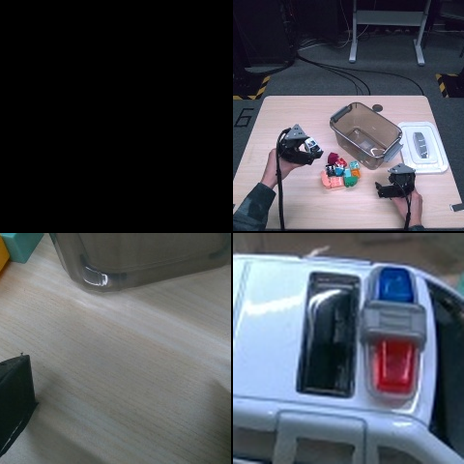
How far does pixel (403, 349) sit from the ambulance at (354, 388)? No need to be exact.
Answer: 1 centimetre.
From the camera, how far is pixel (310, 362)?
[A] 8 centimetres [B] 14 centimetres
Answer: A
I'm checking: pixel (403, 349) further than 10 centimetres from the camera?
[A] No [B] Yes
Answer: A
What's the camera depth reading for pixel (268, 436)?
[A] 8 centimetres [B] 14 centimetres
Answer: A
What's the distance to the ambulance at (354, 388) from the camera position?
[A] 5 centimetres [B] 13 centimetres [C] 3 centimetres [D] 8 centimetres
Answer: D
